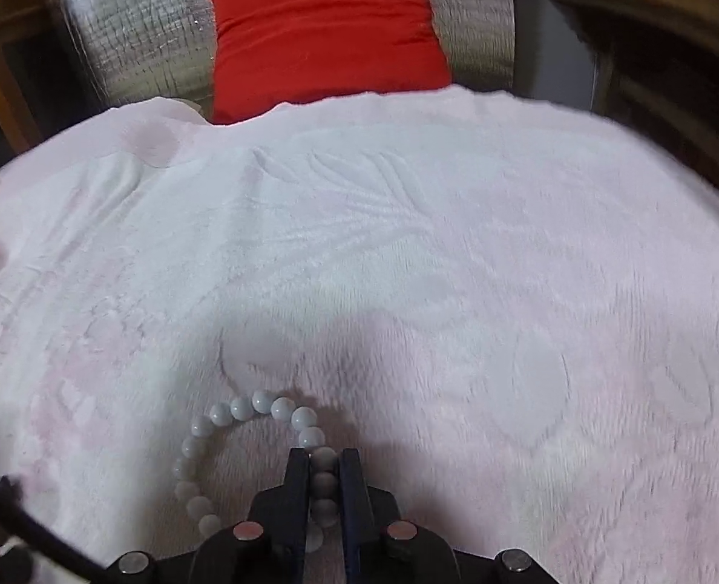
Q: Identify the one closer to the camera: the blanket at (494, 299) or the spot at pixel (273, 215).
A: The blanket at (494, 299).
Q: What's the range from the camera to the spot at pixel (473, 132)?
A: 33.0 centimetres.
Q: Which is at less depth: the spot at pixel (223, 221) or the spot at pixel (185, 83)?
A: The spot at pixel (223, 221).
Q: Find the distance between the spot at pixel (397, 472) and the camera.
A: 11.8 centimetres.
Q: How far from the blanket at (494, 299) is the spot at pixel (529, 436)?
A: 6.8 centimetres.
Q: How far do you reckon the spot at pixel (273, 215) is from the spot at pixel (473, 132)?
A: 21.9 centimetres.
Q: how far away is the spot at pixel (397, 472) from the spot at pixel (185, 83)
A: 93.4 centimetres.
Q: quick q: the spot at pixel (529, 436) under 5 centimetres from the cam? Return a boolean.
A: False
